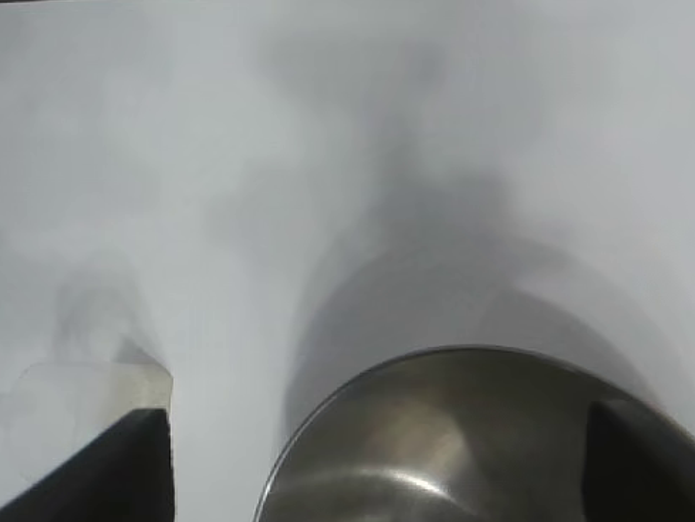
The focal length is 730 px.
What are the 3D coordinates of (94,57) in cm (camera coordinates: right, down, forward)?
(-17.3, -13.9, 51.0)

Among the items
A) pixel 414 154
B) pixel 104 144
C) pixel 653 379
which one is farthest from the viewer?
pixel 104 144

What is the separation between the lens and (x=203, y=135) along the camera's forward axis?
1.502 ft

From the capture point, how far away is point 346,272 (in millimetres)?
397

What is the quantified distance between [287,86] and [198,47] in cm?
7.6

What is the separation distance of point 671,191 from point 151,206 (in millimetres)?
302

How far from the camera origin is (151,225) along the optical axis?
18.19 inches

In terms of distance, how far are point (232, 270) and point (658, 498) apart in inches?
13.89

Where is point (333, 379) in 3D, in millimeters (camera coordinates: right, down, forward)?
(-8, 63, 387)

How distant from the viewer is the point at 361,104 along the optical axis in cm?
41.3

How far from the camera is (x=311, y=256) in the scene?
1.338 feet

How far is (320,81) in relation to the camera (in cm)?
42.8

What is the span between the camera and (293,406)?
15.50 inches

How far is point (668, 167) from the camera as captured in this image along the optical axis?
0.336 m

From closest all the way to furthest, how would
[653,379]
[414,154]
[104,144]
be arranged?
[653,379] → [414,154] → [104,144]

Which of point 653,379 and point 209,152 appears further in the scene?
point 209,152

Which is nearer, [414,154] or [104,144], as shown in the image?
[414,154]

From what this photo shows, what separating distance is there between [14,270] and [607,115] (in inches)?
15.40

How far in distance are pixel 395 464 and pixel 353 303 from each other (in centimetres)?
8.9

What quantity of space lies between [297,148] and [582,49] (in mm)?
163

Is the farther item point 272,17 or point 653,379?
point 272,17

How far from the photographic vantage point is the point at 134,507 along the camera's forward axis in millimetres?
104

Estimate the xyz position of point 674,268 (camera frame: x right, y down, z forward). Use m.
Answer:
(0.147, 0.003, 0.327)
